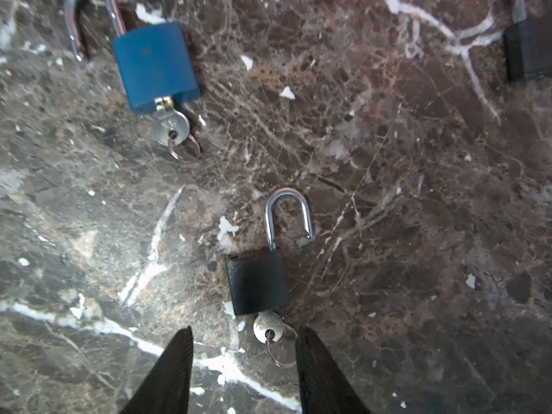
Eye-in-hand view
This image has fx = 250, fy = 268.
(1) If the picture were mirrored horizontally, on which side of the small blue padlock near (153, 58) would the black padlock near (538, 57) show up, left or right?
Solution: left
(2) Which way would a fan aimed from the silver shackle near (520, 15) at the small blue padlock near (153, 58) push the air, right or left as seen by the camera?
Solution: left
